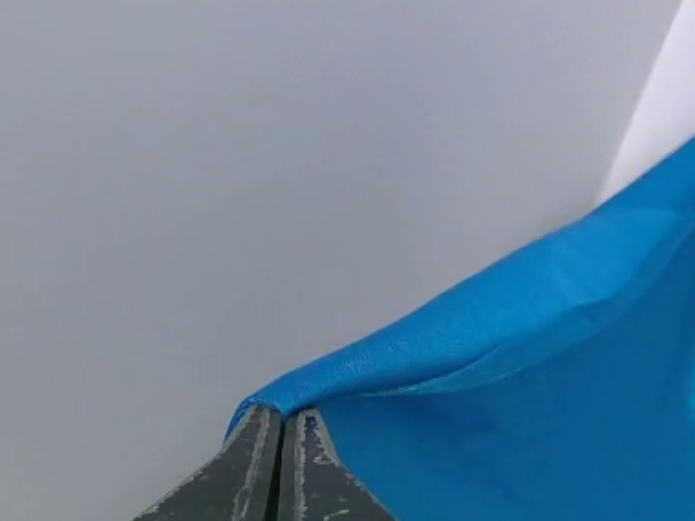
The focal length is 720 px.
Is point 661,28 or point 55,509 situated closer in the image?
point 55,509

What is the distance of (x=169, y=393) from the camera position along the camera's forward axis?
1.434 ft

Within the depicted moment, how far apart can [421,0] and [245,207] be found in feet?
0.504

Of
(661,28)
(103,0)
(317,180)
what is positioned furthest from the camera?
(661,28)

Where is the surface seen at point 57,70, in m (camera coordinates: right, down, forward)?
(-0.115, -0.075, 0.285)

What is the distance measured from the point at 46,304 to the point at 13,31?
0.127 metres

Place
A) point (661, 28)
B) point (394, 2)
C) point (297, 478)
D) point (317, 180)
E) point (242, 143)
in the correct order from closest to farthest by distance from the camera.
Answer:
point (297, 478) < point (242, 143) < point (394, 2) < point (317, 180) < point (661, 28)

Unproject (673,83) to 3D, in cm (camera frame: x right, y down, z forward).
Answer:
(30.4, -16.4, 69.6)

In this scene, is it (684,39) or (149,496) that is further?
(684,39)

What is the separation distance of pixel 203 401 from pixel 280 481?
0.383 m

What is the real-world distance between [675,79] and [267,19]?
0.489 meters

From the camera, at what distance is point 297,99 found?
0.389 meters

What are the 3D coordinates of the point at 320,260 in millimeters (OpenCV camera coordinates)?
(-18, 1, 480)

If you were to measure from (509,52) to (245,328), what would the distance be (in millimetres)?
262

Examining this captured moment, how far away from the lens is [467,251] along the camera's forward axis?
0.629 meters

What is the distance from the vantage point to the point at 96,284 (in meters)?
0.352

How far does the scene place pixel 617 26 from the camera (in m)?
0.605

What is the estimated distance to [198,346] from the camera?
0.432 m

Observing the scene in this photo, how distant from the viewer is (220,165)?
0.373 m

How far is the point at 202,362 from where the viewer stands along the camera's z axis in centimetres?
44.4

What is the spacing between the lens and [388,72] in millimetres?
432

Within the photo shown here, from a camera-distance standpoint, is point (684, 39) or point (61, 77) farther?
point (684, 39)
